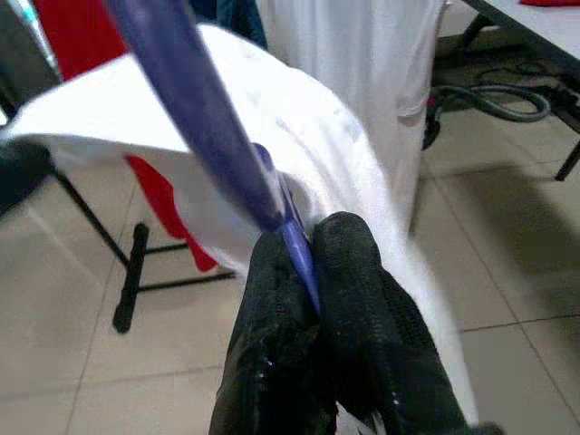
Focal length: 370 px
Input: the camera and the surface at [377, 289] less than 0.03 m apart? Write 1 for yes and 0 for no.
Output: 0
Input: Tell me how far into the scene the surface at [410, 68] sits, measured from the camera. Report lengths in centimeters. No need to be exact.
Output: 59
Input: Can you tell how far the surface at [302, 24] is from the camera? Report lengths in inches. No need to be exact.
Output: 25
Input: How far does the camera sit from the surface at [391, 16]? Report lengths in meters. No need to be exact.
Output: 0.57
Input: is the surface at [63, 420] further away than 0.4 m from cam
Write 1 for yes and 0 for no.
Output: 1
